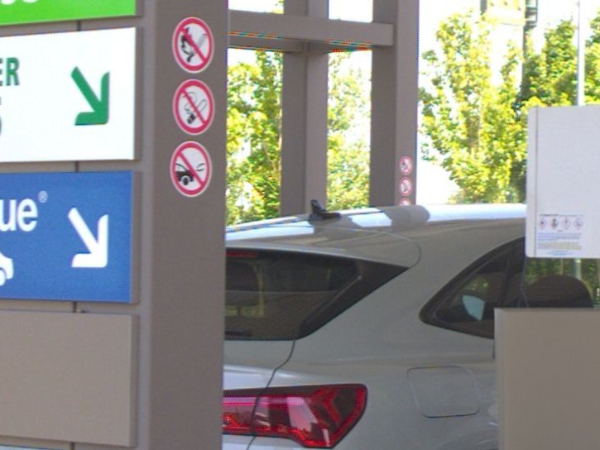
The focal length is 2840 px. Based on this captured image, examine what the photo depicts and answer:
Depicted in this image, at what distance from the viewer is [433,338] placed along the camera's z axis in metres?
8.05

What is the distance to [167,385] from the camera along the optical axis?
4957 millimetres

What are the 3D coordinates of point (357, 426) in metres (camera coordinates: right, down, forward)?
(0.16, 0.55, 7.75)

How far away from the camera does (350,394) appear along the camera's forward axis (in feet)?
25.4

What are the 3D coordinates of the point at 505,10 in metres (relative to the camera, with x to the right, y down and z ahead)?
(2.93, -3.05, 40.55)

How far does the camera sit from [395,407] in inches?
308

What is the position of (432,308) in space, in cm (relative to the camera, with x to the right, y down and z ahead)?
(38, 24, 814)

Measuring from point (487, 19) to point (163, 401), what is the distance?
35.9m

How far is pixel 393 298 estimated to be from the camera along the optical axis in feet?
26.3

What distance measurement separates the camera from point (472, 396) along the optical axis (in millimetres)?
7968

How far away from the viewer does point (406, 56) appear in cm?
1565

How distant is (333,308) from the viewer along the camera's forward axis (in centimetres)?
802

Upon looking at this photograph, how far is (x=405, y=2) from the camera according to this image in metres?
15.7
